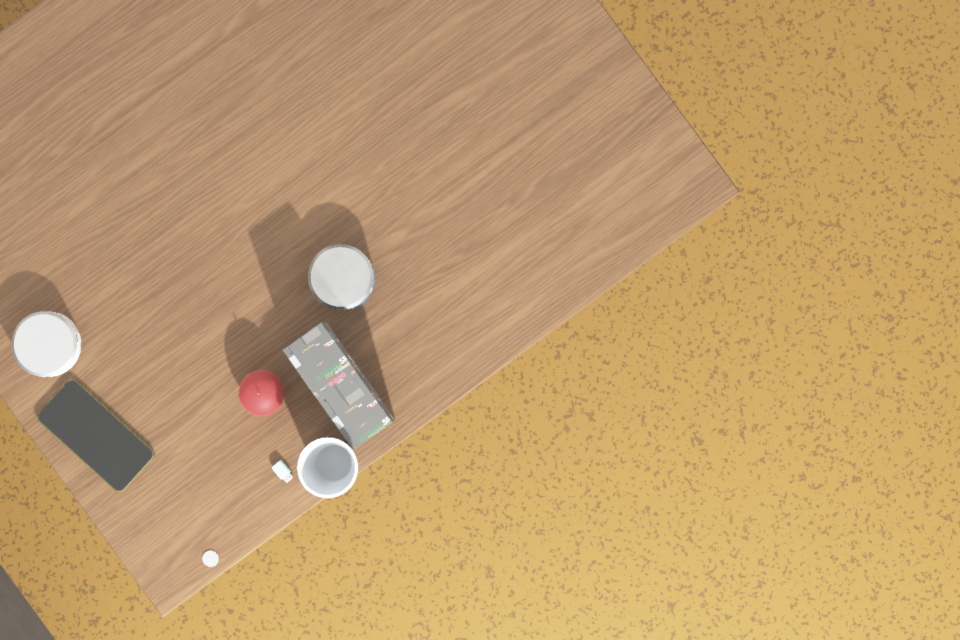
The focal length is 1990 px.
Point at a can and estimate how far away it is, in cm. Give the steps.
Location: (341, 277)
Edges: (318, 254), (364, 300)
Span in the image = sqrt((364 - 318)^2 + (300 - 254)^2) = 65 px
Real span ≈ 8.5 cm
Depth = focal length * real span / span in the image = 1990 * 8.5 / 65 = 260.2 cm
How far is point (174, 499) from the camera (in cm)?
261.3
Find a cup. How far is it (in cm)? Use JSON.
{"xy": [327, 467], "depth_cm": 260.9}
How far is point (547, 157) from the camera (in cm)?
261.7
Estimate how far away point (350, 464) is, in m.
2.61
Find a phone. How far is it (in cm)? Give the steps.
Location: (96, 435)
Edges: (53, 397), (138, 474)
Span in the image = sqrt((138 - 53)^2 + (474 - 397)^2) = 115 px
Real span ≈ 15.0 cm
Depth = focal length * real span / span in the image = 1990 * 15.0 / 115 = 259.6 cm
